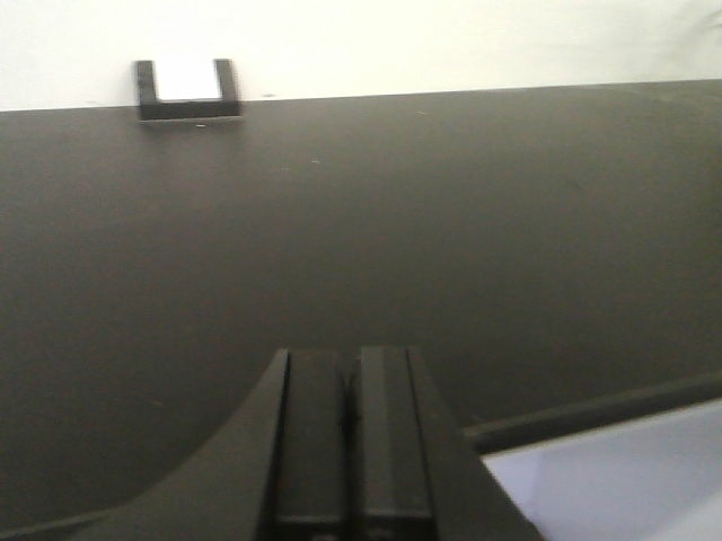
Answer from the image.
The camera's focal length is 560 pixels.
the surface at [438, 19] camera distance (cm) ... 95.5
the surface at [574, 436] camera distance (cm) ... 32.6
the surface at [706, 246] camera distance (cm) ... 52.2
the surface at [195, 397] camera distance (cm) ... 32.4
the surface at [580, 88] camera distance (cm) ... 109.7
